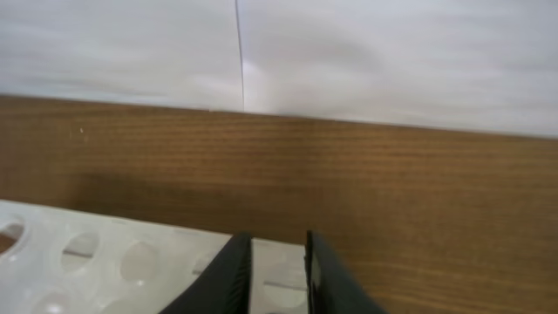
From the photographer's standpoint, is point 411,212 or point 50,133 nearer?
point 411,212

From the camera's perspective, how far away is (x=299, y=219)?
228 mm

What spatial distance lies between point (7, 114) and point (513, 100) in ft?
1.550

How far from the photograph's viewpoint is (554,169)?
0.870 ft

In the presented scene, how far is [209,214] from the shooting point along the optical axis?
8.90 inches

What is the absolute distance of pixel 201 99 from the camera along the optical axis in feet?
0.903

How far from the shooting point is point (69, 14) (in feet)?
0.690

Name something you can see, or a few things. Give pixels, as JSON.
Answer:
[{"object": "clear test tube", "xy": [279, 281]}]

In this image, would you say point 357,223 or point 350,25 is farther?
point 357,223

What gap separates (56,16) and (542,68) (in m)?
0.376

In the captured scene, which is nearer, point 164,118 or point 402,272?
point 402,272

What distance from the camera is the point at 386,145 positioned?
0.272 m

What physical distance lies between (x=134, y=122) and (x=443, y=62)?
277 millimetres

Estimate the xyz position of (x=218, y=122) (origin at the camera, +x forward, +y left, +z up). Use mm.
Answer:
(278, 59, 37)

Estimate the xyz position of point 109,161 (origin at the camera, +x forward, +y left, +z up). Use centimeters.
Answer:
(24.9, 15.0, -0.1)

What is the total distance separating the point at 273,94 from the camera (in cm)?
26.4

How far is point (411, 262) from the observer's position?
212mm

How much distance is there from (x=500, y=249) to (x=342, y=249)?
126 millimetres
